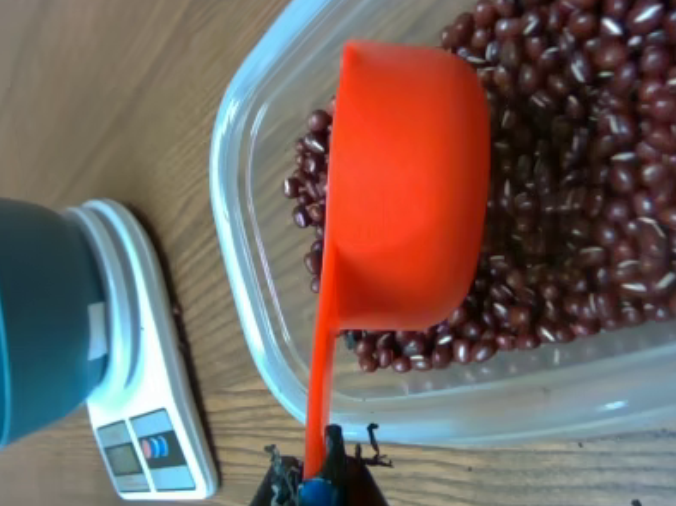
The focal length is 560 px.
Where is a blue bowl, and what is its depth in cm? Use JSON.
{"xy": [21, 275], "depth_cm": 30.7}
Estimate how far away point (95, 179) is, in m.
0.450
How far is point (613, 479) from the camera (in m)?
0.174
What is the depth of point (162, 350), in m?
0.349
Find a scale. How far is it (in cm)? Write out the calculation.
Position in the image: (146, 426)
Endpoints: (86, 203), (167, 498)
Size in the image = sqrt((167 - 86)^2 + (498 - 203)^2) = 306 px
True size: about 20.9 cm
Distance = focal length * true size / size in the image = 560 * 20.9 / 306 = 38.2 cm
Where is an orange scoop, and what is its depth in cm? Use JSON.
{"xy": [410, 120], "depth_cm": 10.3}
